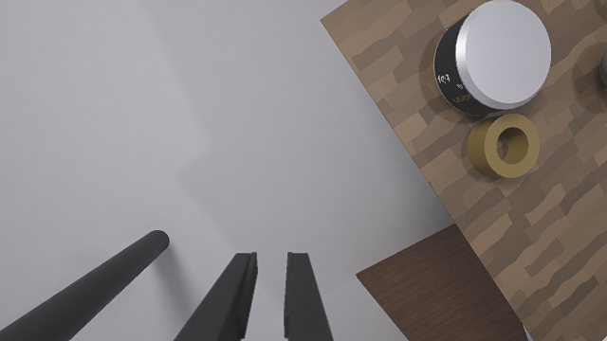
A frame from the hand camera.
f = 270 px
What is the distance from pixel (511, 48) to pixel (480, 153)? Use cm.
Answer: 8.4 cm
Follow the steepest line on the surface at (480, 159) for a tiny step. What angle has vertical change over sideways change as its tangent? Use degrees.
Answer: 90 degrees
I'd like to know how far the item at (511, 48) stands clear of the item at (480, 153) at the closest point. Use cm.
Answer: 0.4 cm
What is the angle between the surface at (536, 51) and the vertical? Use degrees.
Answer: 90 degrees
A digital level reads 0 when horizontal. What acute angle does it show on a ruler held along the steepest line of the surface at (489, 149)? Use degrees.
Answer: 1 degree
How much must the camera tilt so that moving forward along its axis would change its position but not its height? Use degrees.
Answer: 81 degrees
